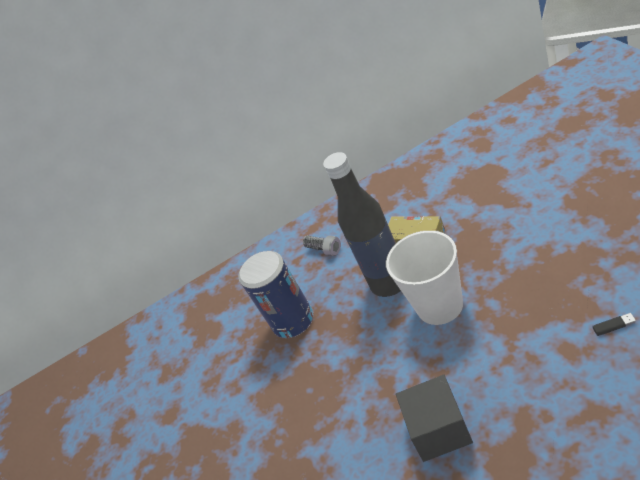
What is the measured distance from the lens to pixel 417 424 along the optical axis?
0.736 metres

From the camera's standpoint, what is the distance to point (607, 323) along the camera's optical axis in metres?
0.789

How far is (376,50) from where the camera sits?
127.1cm

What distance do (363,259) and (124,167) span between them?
0.527 m

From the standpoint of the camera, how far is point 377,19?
1.238 m

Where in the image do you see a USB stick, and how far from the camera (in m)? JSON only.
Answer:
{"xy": [613, 324], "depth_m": 0.785}

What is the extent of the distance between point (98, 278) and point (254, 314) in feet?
1.410

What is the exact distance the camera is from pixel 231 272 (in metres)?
1.117

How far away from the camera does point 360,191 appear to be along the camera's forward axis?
2.799 feet

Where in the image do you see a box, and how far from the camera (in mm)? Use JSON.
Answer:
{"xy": [433, 418], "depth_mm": 734}

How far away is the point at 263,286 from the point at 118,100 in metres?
0.468

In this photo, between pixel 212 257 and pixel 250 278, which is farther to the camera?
pixel 212 257

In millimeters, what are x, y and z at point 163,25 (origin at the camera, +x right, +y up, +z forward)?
(-256, 350, 1096)

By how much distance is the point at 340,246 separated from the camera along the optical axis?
3.458 ft

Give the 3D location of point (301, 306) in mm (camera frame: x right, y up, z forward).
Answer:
(-26, -93, 942)

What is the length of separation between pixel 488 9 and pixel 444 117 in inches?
8.98

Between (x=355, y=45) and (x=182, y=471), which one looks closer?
(x=182, y=471)

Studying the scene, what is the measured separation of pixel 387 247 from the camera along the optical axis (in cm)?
90.0

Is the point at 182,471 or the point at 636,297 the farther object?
the point at 182,471
